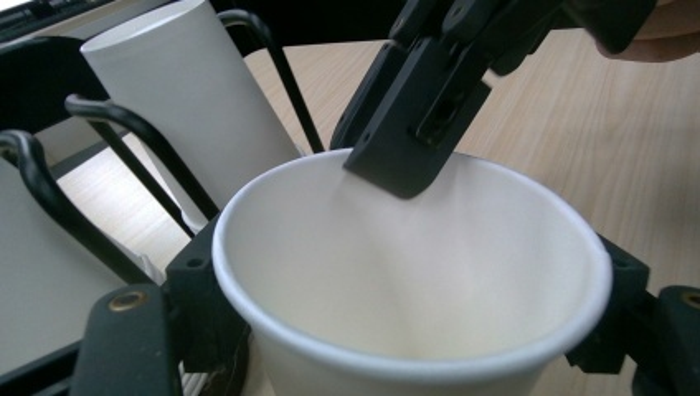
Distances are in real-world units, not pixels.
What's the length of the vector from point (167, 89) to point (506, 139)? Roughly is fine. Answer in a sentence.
I get 220mm.
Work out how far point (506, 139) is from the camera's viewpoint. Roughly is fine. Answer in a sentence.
That's 259mm.
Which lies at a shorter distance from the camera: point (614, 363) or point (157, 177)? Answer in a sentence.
Point (614, 363) is closer.
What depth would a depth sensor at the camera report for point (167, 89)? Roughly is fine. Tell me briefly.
Roughly 140mm from the viewpoint.
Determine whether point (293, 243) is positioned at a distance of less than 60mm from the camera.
nope
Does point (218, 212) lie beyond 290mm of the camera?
nope
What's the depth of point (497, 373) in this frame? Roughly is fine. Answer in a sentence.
I'd say 44mm.
